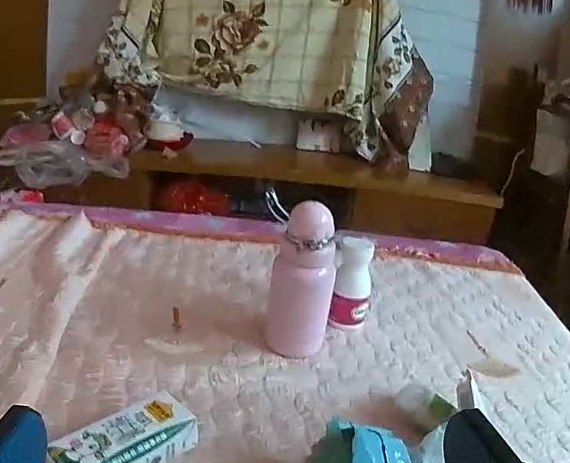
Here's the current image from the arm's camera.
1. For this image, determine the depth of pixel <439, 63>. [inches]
68.5 in
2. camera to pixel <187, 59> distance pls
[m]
1.631 m
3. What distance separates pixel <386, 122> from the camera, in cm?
164.2 cm
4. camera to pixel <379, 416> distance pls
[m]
0.434 m
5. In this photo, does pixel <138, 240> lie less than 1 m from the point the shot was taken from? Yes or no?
yes
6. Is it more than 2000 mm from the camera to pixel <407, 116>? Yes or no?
no
